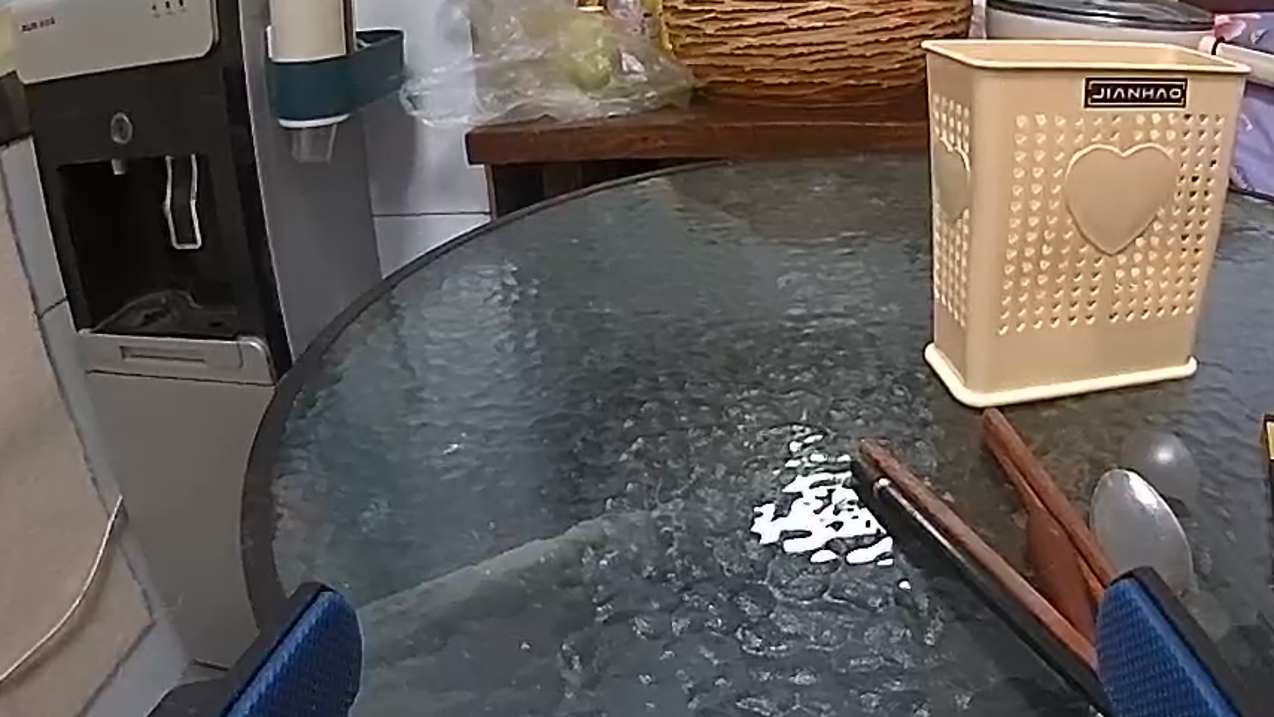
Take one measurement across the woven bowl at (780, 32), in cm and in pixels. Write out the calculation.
Physical span: about 35.8 cm
Edges: (662, 36), (963, 36)
Span in pixels = 963 - 662 = 301 px
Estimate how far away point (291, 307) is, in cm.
92.8
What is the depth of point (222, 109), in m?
0.789
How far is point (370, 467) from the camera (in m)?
0.381
